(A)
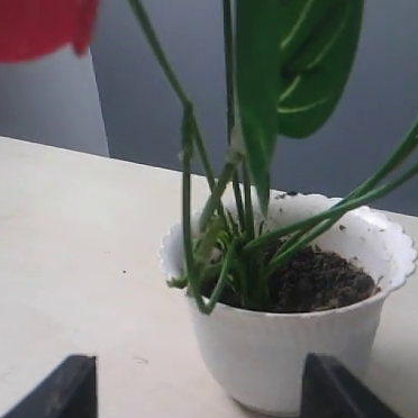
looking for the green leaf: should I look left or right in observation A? right
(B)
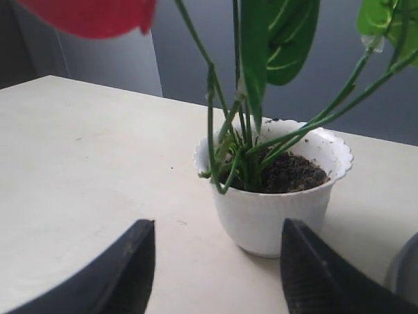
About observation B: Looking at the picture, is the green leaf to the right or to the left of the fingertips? right
